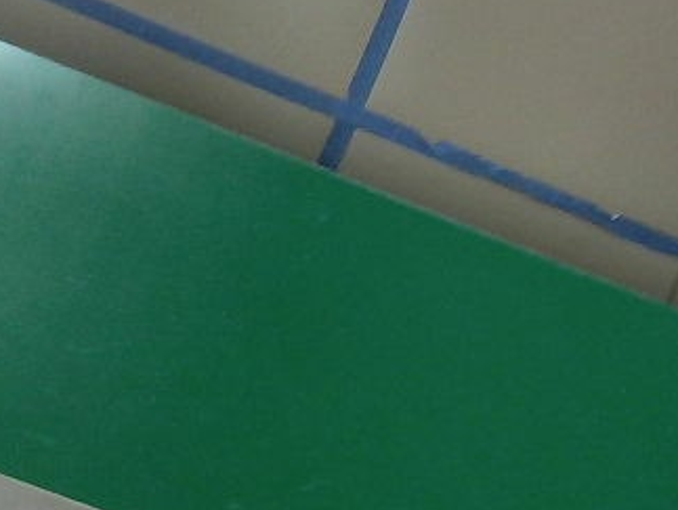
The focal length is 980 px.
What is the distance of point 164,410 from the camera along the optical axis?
364 mm

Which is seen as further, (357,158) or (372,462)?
(357,158)

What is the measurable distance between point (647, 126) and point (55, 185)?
26.0 centimetres

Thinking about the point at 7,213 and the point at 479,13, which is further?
the point at 479,13

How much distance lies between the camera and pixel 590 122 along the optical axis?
17.62 inches

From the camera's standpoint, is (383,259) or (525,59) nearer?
(383,259)

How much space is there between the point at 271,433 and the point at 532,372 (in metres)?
0.101

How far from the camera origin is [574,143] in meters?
0.447

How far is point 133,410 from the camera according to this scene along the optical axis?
36.4 centimetres

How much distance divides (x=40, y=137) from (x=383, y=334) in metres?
0.147

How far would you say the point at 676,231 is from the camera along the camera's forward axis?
44.1cm

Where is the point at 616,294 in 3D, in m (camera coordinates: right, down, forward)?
(0.106, 0.015, 0.367)

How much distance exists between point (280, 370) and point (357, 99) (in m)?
0.145

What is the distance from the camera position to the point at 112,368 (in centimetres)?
36.7

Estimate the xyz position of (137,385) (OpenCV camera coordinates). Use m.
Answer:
(-0.074, 0.048, 0.366)

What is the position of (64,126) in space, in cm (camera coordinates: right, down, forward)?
(-10.2, -4.7, 37.9)

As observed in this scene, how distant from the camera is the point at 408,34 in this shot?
0.454 meters

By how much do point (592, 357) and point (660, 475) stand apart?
5.2cm

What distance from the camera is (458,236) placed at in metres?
0.371

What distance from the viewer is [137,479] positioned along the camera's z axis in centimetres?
36.0

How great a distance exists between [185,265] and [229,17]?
140mm
